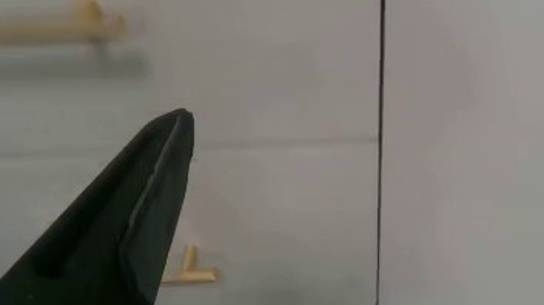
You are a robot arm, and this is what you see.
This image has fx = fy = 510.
Estimate the camera's range to point (444, 108). Roughly is fine.

roughly 13 in

Say the depth of point (136, 99). Roughly is fine.

roughly 13 in

Compared with point (0, 20), is point (453, 262) farther from the camera?

yes

Determine the distance from point (335, 73) to point (136, 99). Roughly is fine.

roughly 5 in

Estimate the distance from the camera to point (164, 80). Roughly is fine.

roughly 13 in

